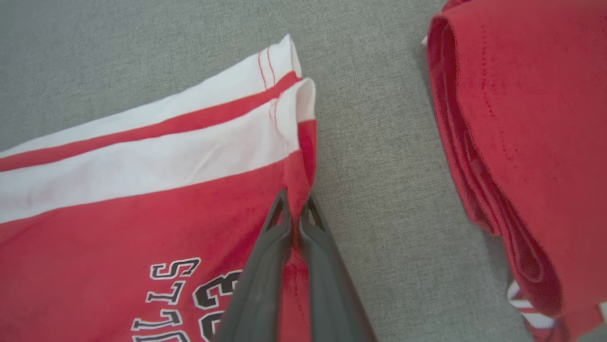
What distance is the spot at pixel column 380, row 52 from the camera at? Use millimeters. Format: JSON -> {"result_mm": 136}
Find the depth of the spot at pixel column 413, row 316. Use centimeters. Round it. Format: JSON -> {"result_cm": 12}
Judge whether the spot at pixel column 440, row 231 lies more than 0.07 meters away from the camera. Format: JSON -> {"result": true}
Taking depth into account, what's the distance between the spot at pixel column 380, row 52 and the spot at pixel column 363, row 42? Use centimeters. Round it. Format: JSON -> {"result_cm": 1}
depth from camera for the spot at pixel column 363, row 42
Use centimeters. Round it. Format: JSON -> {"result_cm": 14}
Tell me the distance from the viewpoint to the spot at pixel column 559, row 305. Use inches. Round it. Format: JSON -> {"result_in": 3}
